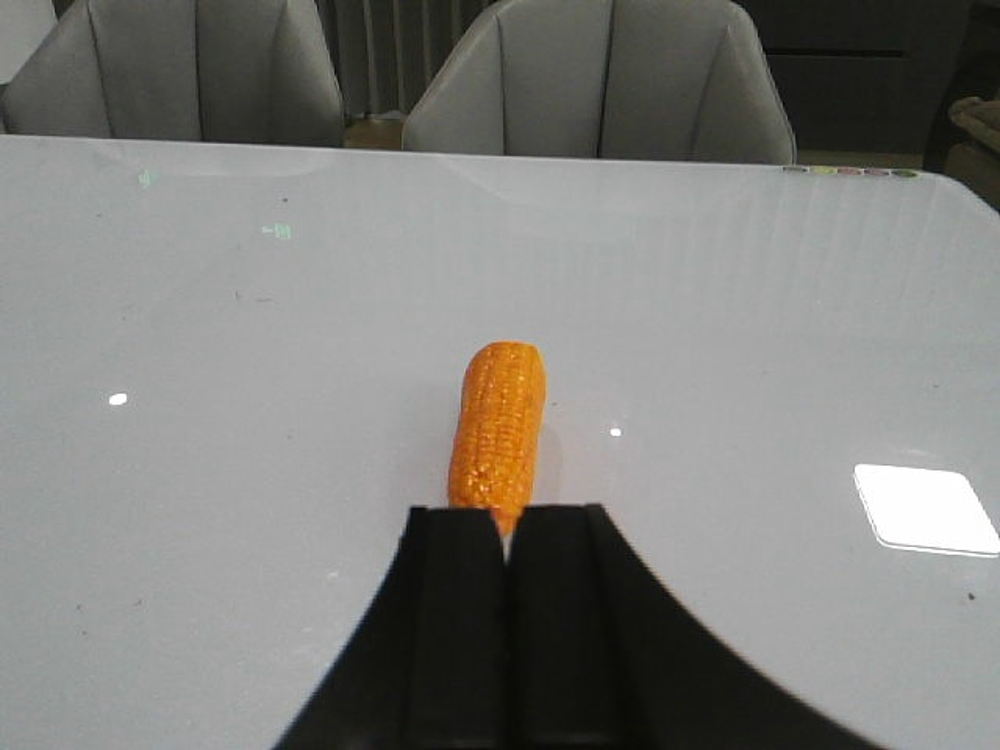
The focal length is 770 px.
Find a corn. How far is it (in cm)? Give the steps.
Pixel: (494, 452)
Opposite edges: (457, 430), (537, 441)
Span in the image = sqrt((537 - 457)^2 + (441 - 430)^2) = 81 px
Physical span ≈ 3.9 cm
Depth = focal length * physical span / span in the image = 770 * 3.9 / 81 = 37.1 cm
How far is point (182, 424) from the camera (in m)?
0.42
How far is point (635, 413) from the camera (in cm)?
43.7
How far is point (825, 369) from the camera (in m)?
0.48
